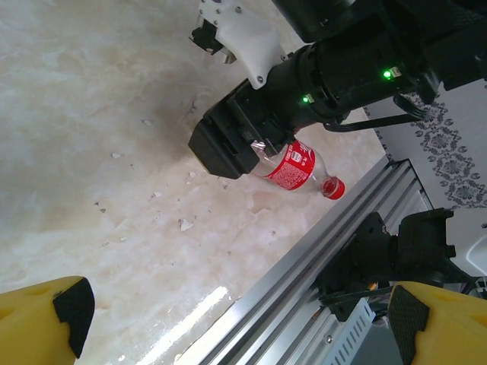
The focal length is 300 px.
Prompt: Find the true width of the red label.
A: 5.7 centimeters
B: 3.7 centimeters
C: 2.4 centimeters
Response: A

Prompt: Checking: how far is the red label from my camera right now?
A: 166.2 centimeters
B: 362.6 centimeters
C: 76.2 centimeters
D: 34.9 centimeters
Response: D

